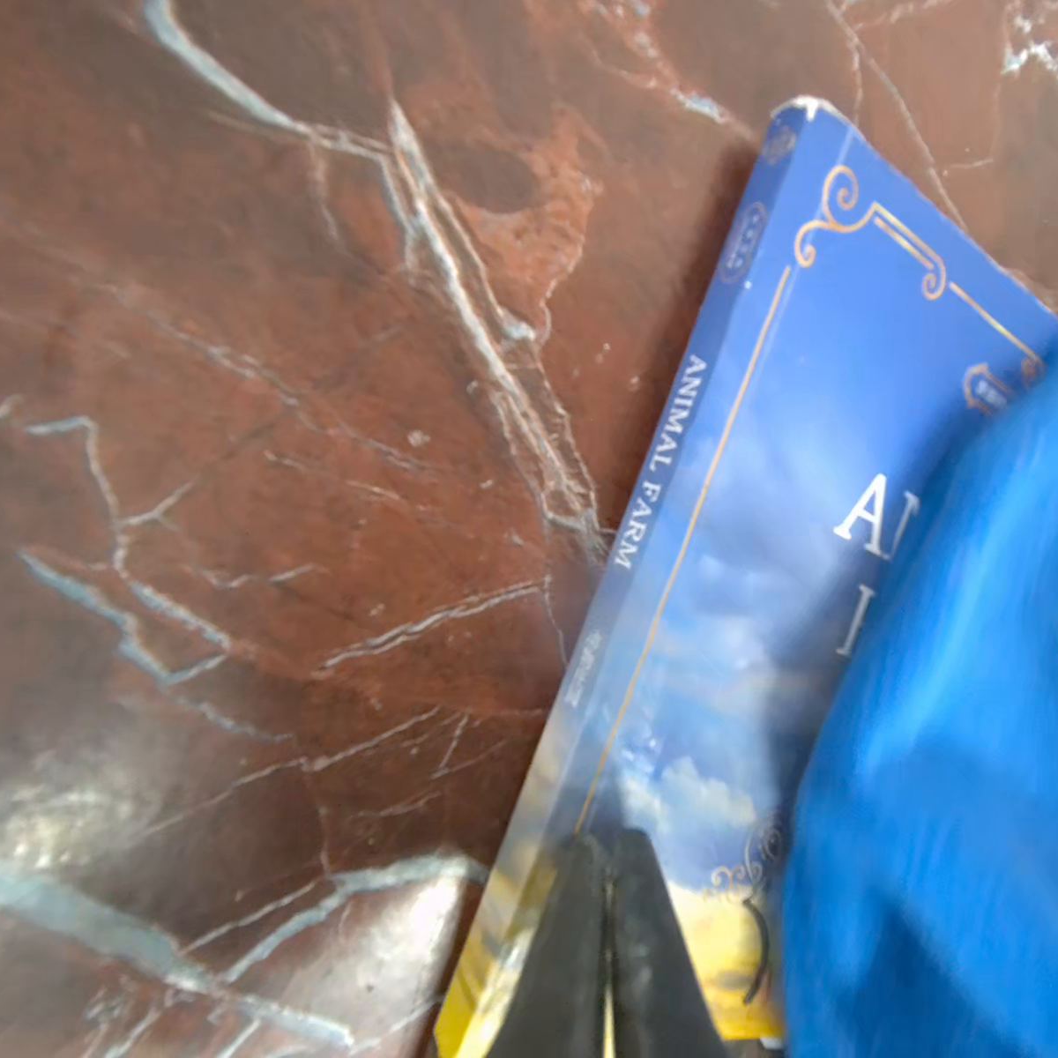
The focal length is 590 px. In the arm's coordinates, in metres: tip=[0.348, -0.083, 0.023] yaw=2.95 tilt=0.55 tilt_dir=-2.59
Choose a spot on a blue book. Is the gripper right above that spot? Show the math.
Blue book: at (868, 339)
Spot straight below the gripper: (590, 832)
Offset right in the image: about 0.055 m
Offset up in the image: about 0.081 m
Image right, in the arm's axes = (cos(yaw), sin(yaw)) = (cos(2.95), sin(2.95)) = (-0.982, 0.190)
Image up, in the arm's axes = (-sin(yaw), cos(yaw)) = (-0.190, -0.982)
Move = offset right * image right + offset up * image up = 0.055 * (-0.982, 0.190) + 0.081 * (-0.190, -0.982) = (-0.069, -0.069) m
Goal = tip + move = (0.348, -0.083) + (-0.069, -0.069) = (0.279, -0.152) m
Length of the move = sqrt((-0.069)^2 + (-0.069)^2) = 0.098 m
Lined up (within 0.02 m)? 0.098 >= 0.02, so no
